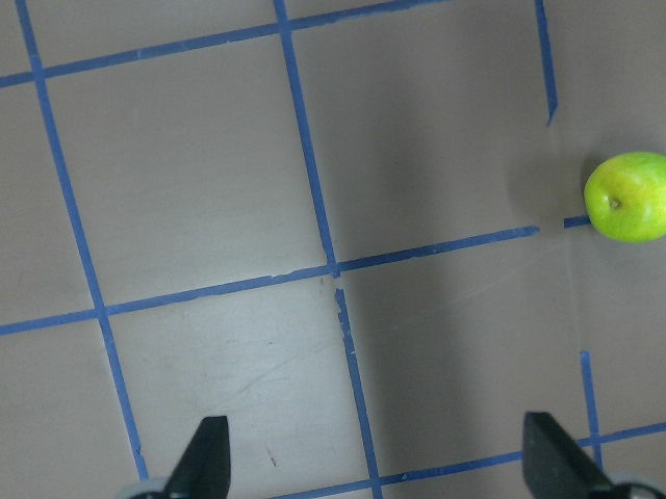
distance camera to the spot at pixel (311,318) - 49.6 centimetres
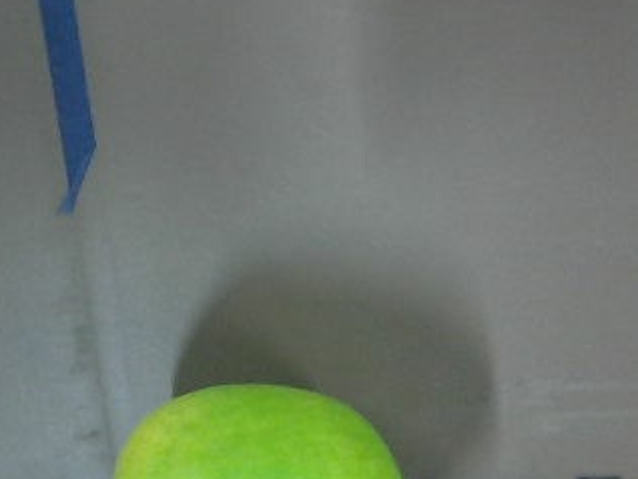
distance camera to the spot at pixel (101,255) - 26.1 centimetres
